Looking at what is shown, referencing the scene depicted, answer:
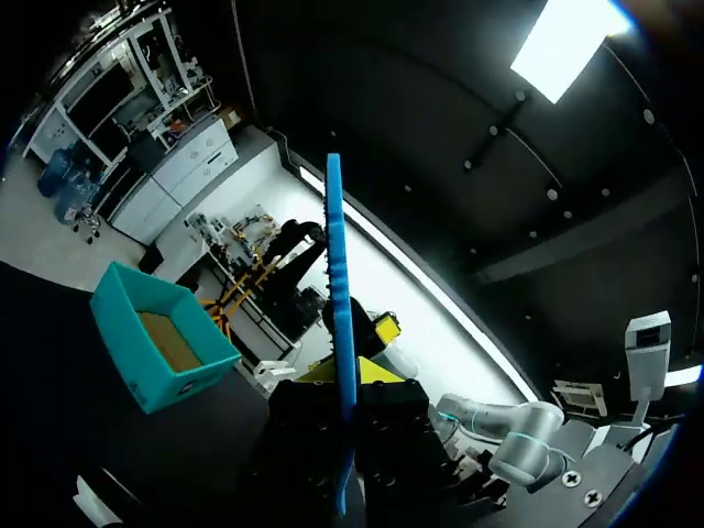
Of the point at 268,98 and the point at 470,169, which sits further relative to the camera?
the point at 268,98

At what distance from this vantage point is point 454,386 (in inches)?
119.90

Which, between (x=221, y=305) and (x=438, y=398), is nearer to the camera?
(x=221, y=305)

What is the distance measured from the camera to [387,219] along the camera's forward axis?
319.5 centimetres

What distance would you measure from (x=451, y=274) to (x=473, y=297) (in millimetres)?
503

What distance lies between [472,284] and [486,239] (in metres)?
0.77

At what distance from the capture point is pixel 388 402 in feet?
0.24

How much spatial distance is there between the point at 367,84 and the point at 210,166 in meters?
2.26

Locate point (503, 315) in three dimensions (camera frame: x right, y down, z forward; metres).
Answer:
(2.429, 0.718, 3.055)

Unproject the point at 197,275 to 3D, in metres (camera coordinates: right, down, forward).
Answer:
(-2.284, 0.086, 2.948)

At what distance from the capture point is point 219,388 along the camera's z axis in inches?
22.57

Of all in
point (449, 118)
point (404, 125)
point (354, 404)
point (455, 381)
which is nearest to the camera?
point (354, 404)

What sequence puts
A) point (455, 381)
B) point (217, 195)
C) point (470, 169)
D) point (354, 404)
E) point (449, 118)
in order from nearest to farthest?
point (354, 404), point (449, 118), point (470, 169), point (217, 195), point (455, 381)

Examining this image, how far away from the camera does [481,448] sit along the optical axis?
9.061ft

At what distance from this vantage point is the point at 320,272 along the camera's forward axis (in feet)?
10.45

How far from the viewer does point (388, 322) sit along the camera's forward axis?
26.6 centimetres

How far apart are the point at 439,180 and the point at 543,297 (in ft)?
7.27

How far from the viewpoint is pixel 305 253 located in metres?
2.39

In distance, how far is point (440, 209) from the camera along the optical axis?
2976 millimetres

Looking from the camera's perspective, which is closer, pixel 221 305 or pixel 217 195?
pixel 221 305

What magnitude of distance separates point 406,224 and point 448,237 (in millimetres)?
682

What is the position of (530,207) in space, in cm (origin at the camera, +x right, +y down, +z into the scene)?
(186.2, -64.3, 179.4)

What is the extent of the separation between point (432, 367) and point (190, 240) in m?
3.75
